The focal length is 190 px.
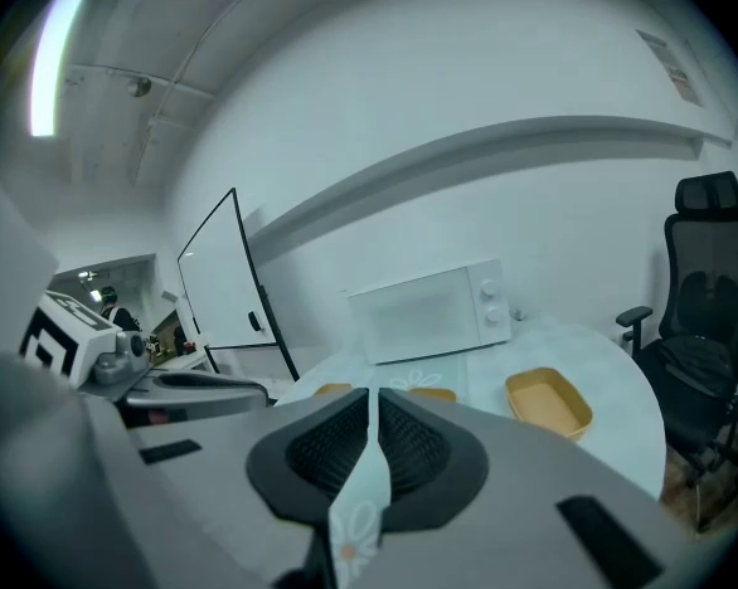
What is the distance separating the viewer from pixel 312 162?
79.9 centimetres

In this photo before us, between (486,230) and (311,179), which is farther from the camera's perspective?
(311,179)

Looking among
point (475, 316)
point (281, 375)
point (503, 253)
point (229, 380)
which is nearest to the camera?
point (229, 380)

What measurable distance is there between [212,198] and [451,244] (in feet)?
5.718

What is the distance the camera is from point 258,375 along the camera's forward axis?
5.553 feet

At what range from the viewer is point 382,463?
0.868 feet

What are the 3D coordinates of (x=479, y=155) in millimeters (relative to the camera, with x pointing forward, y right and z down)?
(655, 479, -617)

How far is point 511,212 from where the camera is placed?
662 mm

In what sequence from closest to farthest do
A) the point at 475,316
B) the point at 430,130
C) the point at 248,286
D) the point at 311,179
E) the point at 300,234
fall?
the point at 475,316, the point at 430,130, the point at 311,179, the point at 248,286, the point at 300,234

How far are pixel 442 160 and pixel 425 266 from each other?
19.66 inches

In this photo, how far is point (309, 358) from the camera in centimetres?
132.9

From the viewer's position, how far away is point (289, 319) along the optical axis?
132.4 centimetres

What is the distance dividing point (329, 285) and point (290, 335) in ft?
1.856

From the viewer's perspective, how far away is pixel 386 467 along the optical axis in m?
0.255

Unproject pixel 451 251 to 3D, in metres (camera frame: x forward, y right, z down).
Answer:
(0.805, 0.371, -0.198)

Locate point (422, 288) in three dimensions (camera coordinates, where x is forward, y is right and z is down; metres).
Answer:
(0.510, 0.147, -0.016)

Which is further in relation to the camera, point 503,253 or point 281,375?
point 281,375

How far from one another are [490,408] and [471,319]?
0.821 feet

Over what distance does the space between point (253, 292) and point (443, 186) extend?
3.532 feet

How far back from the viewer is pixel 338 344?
1.185 metres

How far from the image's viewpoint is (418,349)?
553 mm

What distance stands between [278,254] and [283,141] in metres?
0.700
